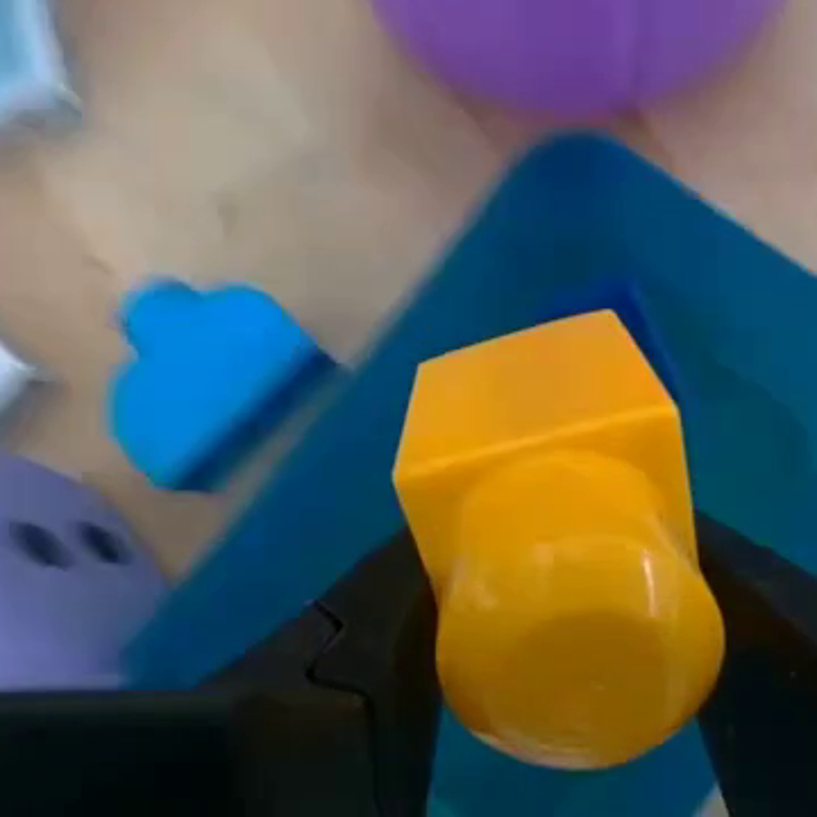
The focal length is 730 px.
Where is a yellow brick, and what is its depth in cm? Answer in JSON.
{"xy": [554, 557], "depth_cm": 6.8}
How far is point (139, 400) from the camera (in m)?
0.221
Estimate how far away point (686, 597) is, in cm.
7.0
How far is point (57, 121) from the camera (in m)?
0.265
